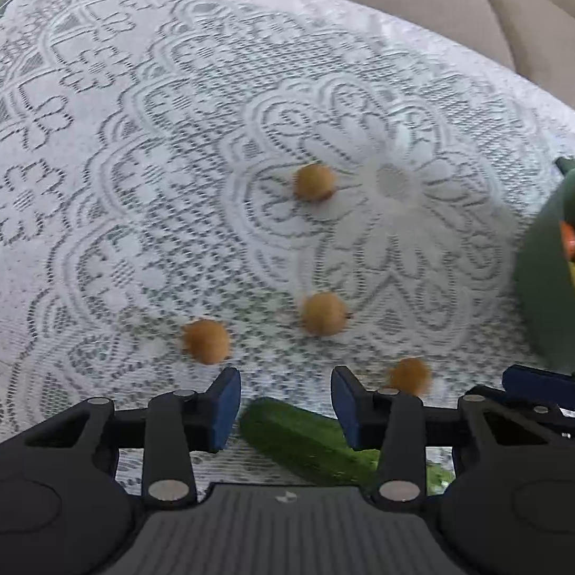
(1) Does the small brown fruit at pixel <205, 338> stretch wider than 60 mm? Answer yes or no.
Solution: No
(2) Measure the green cucumber at pixel <302, 440> to the small brown fruit at pixel <205, 338>, straight line. In mm, please. Roughly is fine. Leave out the unit.
Solution: 74
